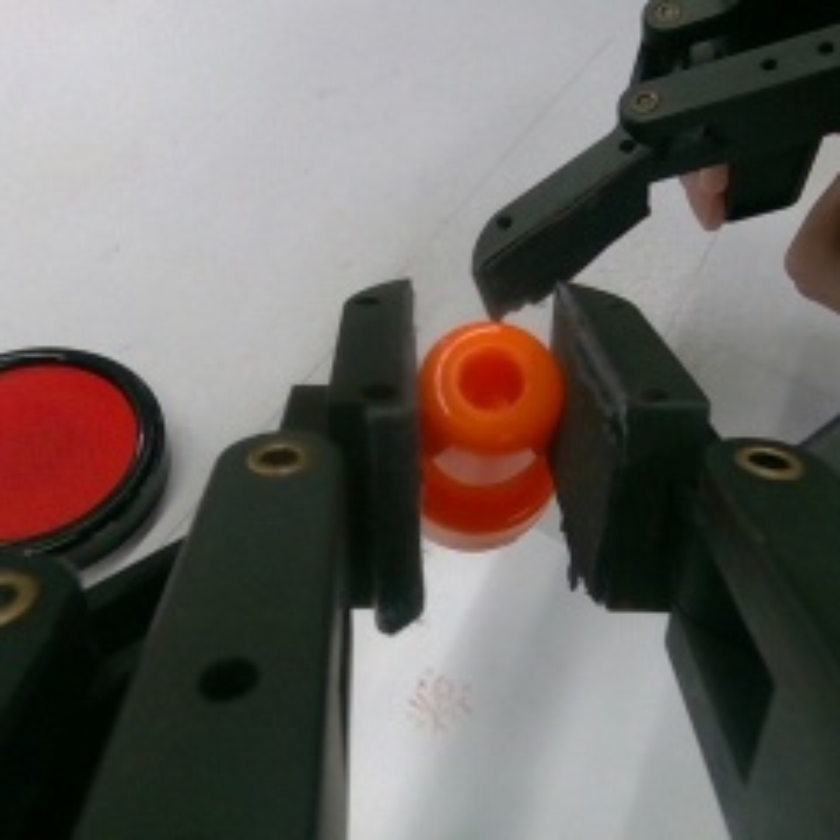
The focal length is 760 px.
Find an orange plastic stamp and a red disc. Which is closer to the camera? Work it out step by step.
Orange plastic stamp: at (488, 372), depth ≈ 10.6 cm
Red disc: at (26, 446), depth ≈ 19.6 cm
Depths: 10.6 < 19.6
Answer: orange plastic stamp
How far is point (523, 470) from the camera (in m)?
0.109
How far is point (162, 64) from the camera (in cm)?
33.6
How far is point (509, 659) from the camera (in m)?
0.187
